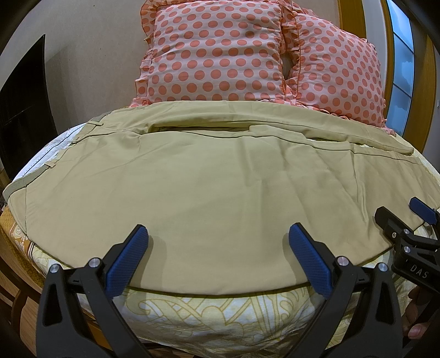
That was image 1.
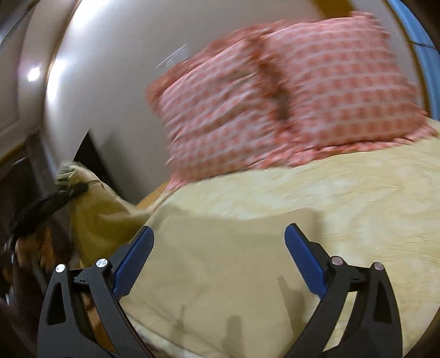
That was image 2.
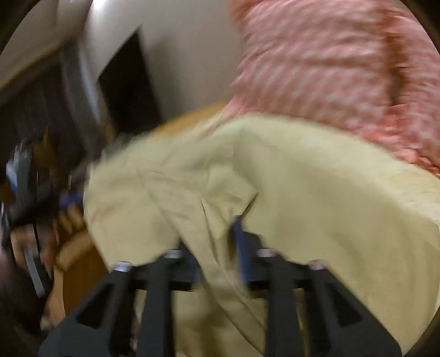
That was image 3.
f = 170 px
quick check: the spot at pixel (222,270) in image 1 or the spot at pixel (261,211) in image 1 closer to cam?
It's the spot at pixel (222,270) in image 1.

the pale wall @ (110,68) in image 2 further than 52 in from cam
no

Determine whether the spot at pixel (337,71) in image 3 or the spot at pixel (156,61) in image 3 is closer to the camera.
The spot at pixel (337,71) in image 3 is closer to the camera.

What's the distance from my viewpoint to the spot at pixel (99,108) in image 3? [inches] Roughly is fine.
About 73 in.

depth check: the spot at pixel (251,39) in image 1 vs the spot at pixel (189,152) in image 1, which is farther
That's the spot at pixel (251,39) in image 1.

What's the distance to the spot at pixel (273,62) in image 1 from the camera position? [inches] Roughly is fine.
I'd estimate 15 in.

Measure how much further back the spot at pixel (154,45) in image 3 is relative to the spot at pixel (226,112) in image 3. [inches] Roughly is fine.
Just about 8 in.

